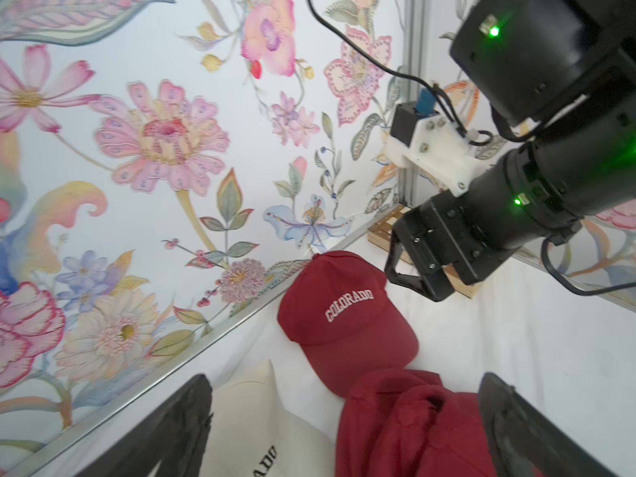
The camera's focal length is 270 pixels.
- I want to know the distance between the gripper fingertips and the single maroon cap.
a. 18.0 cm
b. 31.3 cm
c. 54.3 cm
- b
